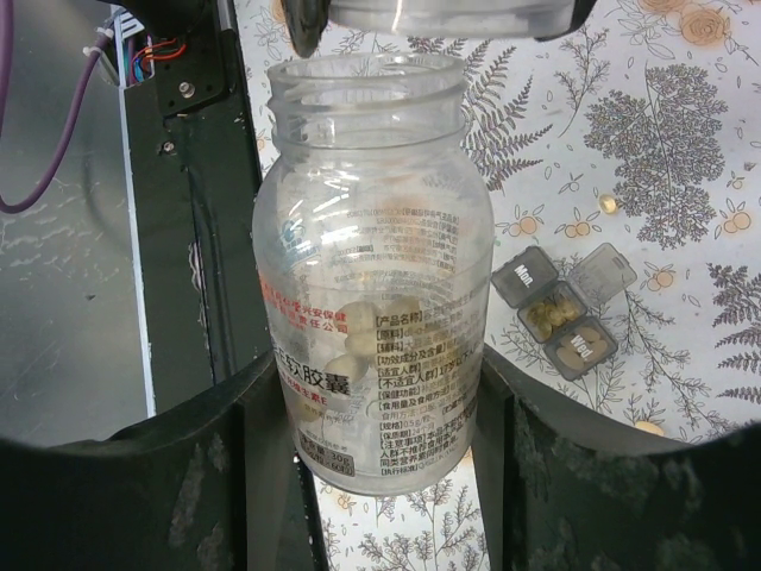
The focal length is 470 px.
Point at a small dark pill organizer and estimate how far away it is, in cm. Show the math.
Pixel: (527, 280)
Endpoints: (529, 331), (624, 258)
Size in pixels = sqrt((624 - 529)^2 + (331 - 258)^2) = 120 px
True size ≈ 7.7 cm
Distance from the camera = focal length * true size / size in pixels = 470 * 7.7 / 120 = 30.2 cm
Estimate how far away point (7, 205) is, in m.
0.473
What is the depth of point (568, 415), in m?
0.084
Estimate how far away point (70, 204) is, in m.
0.449
